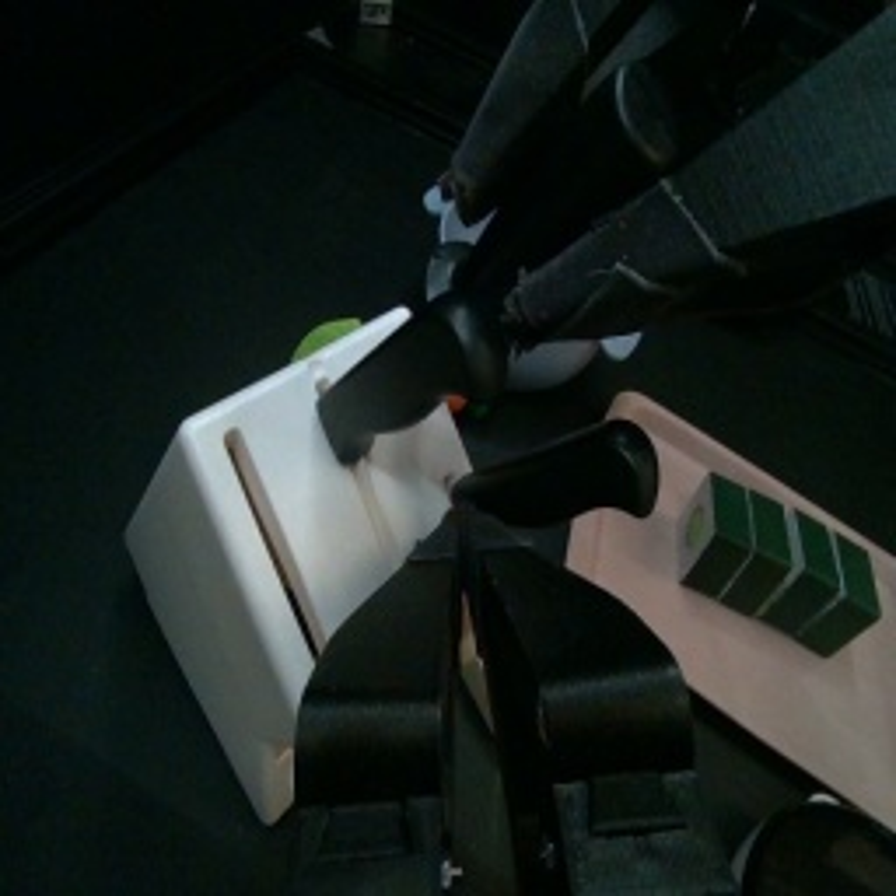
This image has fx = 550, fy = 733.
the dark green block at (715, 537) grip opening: 3.8cm
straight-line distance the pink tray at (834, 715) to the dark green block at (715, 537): 9.9cm
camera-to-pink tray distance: 29.2cm
